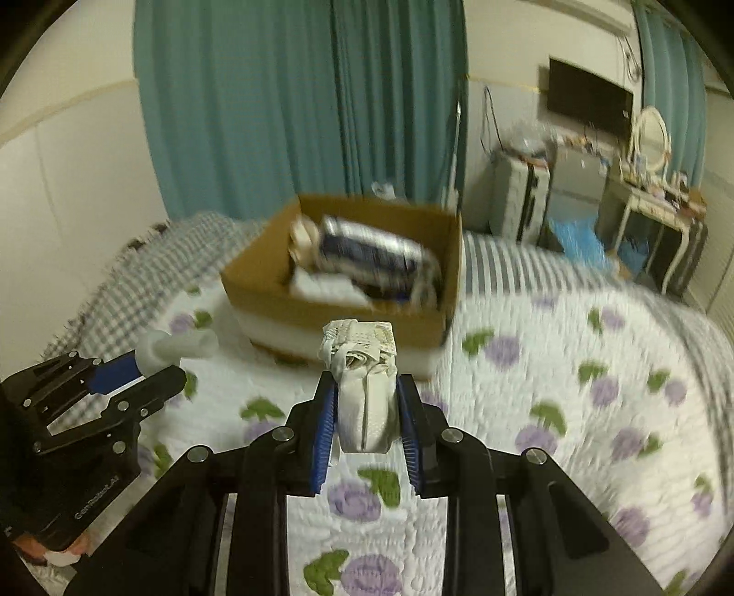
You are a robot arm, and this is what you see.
Question: Camera-wise, the point at column 484, row 201 or the point at column 403, row 476, which is closer?
Answer: the point at column 403, row 476

Question: Determine the additional camera distance of the point at column 186, row 183 over the white quilt at column 574, row 390. Measure in centimeters.
Answer: approximately 50.6 centimeters

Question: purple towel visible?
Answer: no

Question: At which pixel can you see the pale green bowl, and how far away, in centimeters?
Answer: I can't answer that: there isn't a pale green bowl in the photo.

Question: camera to the point at column 286, row 333 distance pls
Measure in centimeters.
Answer: approximately 26.6 centimeters

